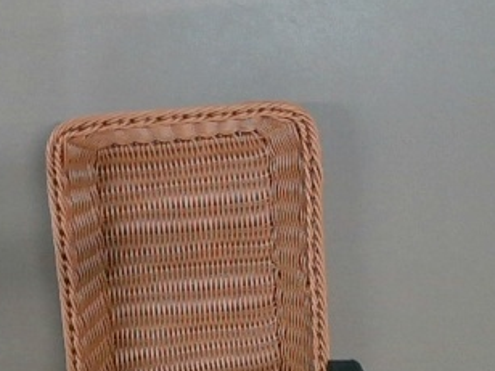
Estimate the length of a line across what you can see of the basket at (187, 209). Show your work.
Actual size: about 24.2 cm
Edges: (61, 296), (324, 276)
Size in pixels = sqrt((324 - 61)^2 + (296 - 276)^2) = 264 px
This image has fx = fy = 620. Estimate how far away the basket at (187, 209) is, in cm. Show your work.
Depth = focal length * actual size / size in pixels = 620 * 24.2 / 264 = 56.8 cm
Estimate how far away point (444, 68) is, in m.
0.603
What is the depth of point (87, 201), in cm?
59.7
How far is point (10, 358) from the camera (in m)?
0.633
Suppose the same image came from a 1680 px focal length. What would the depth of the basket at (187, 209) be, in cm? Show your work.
Depth = focal length * actual size / size in pixels = 1680 * 24.2 / 264 = 154.0 cm
